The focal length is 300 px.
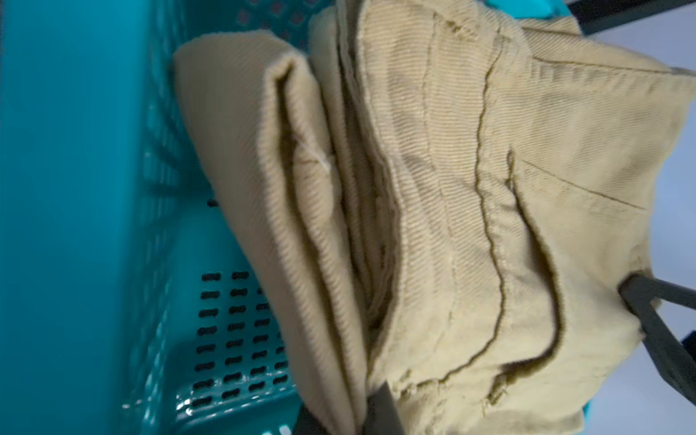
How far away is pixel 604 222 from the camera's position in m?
0.20

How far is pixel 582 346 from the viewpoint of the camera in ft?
0.61

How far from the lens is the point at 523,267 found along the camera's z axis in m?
0.15

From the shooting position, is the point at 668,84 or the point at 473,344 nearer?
the point at 473,344

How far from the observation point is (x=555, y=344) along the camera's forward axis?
6.77 inches

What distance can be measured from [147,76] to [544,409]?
26.1cm

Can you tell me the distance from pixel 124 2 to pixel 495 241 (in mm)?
146

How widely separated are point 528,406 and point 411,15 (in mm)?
208

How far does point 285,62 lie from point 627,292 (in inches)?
9.62

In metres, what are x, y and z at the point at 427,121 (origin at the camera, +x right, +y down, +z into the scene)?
(0.030, -0.034, 0.115)

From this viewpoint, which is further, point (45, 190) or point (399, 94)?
point (399, 94)

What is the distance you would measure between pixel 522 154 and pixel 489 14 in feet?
0.22

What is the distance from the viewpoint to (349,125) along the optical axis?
9.1 centimetres

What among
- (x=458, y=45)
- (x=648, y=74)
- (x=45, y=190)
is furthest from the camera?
(x=648, y=74)

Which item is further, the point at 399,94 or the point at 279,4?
the point at 279,4

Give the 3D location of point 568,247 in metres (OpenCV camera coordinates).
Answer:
(0.132, 0.017, 0.185)

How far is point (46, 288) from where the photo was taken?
0.150 ft

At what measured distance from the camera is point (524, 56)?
14.5 cm

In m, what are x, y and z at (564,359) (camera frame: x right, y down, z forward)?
(0.125, 0.077, 0.179)

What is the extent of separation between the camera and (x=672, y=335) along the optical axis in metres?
0.17

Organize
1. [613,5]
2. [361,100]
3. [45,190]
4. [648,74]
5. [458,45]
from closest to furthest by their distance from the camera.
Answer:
[45,190] → [361,100] → [458,45] → [648,74] → [613,5]

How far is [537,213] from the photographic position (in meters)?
0.17

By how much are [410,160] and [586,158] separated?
0.456 ft
